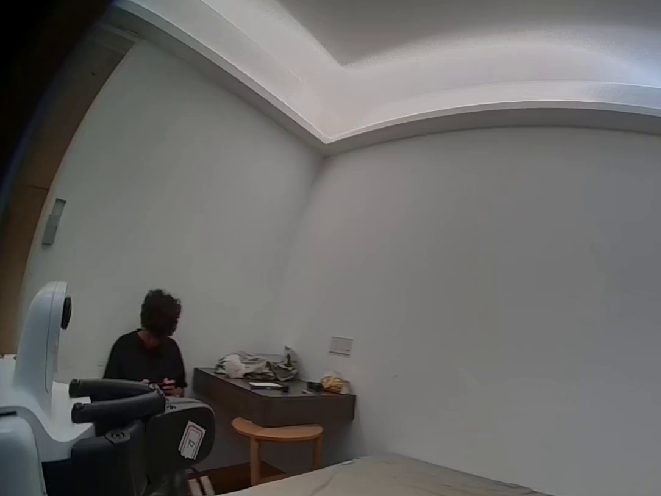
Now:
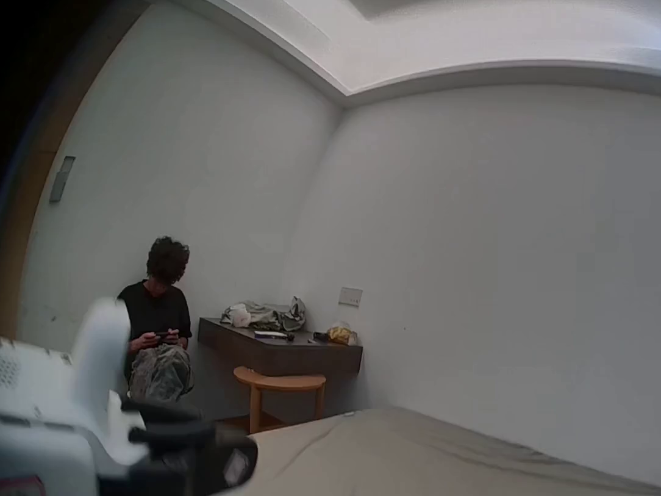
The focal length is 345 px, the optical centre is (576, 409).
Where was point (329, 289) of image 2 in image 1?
[319, 338]
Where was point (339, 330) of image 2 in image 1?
[332, 379]
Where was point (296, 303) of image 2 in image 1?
[288, 353]
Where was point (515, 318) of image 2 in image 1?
[503, 362]
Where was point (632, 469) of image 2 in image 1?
out of view
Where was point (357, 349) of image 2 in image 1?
[350, 398]
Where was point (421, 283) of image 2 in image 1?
[410, 332]
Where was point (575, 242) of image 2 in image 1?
[556, 284]
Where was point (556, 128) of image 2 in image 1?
[531, 172]
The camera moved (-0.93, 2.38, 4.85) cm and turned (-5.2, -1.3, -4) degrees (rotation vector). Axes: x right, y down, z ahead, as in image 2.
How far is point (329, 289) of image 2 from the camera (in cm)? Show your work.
Same point in image 1: (319, 338)
Lens distortion: too large to triangulate
Depth by eye ≈ 160.3 cm
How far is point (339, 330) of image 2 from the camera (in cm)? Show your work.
Same point in image 1: (332, 379)
Lens distortion: too large to triangulate
Depth by eye ≈ 148.4 cm
